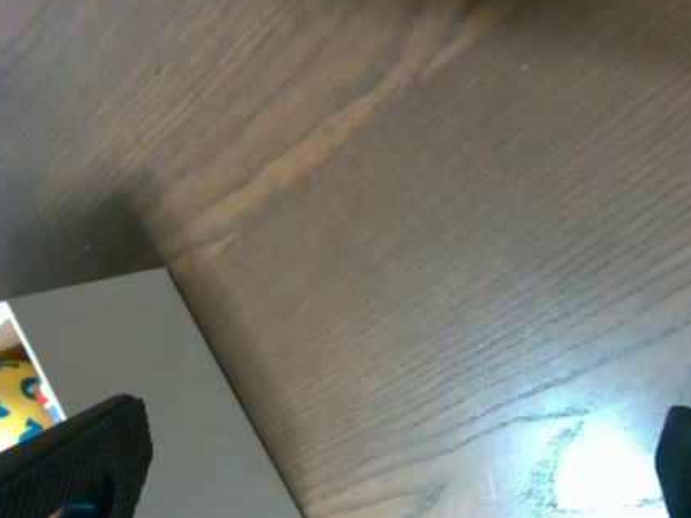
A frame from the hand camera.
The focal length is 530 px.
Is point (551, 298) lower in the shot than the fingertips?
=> No.
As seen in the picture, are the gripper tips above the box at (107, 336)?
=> No.
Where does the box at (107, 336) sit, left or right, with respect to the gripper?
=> I'd say left.
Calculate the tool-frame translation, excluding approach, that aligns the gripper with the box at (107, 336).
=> Move the gripper 15.3 centimeters left and 8.6 centimeters down.
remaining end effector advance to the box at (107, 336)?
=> Still 16.2 centimeters.
